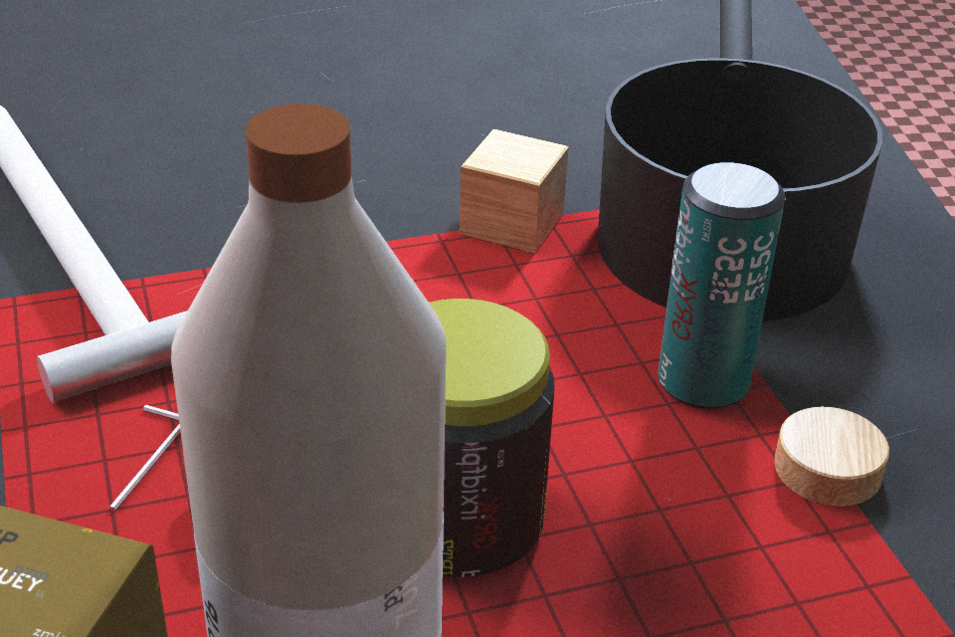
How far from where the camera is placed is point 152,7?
119.6cm

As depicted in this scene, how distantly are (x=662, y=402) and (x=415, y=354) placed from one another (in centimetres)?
38.4

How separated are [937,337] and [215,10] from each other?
2.198ft

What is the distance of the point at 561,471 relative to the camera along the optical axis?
29.32 inches

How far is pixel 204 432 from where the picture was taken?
0.430 m

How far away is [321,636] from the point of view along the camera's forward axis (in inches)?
18.46

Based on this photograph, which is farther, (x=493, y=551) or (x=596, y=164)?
(x=596, y=164)

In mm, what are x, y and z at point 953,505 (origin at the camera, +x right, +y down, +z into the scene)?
(250, 98, 732)

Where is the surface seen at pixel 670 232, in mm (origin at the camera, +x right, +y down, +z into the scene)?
(115, -51, 833)

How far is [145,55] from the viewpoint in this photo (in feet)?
3.684

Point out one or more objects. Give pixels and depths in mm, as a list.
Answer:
- cylinder (831, 456): 728 mm
- block (512, 190): 887 mm

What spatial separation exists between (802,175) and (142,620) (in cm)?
61.4

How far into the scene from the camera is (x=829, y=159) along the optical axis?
0.927 metres

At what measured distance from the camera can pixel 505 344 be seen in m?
0.648

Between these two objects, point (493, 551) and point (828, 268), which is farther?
point (828, 268)

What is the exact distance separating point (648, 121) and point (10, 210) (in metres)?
0.432

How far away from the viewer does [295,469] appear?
42.3cm

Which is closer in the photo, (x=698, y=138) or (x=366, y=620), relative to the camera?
(x=366, y=620)
